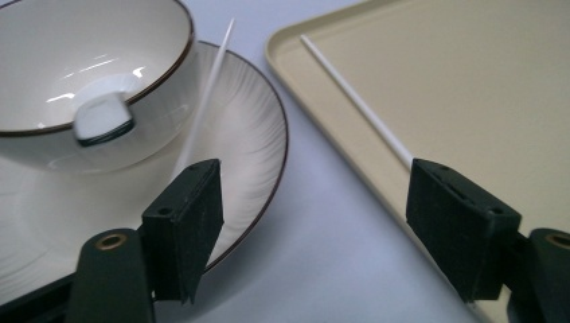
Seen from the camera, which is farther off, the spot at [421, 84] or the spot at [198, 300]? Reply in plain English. Of the spot at [421, 84] and the spot at [198, 300], the one with the larger depth is the spot at [421, 84].
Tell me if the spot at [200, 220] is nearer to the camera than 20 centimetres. Yes.
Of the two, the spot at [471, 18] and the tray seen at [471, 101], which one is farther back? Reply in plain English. In terms of distance to the camera, between the spot at [471, 18] and the tray seen at [471, 101] the larger belongs to the spot at [471, 18].
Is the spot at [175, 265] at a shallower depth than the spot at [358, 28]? Yes.
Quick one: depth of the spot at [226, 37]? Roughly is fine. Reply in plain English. From where the picture was taken, the spot at [226, 37] is about 25 centimetres away.
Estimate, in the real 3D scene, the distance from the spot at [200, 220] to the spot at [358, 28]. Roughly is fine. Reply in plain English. Between the spot at [200, 220] and the spot at [358, 28], the distance is 25 centimetres.
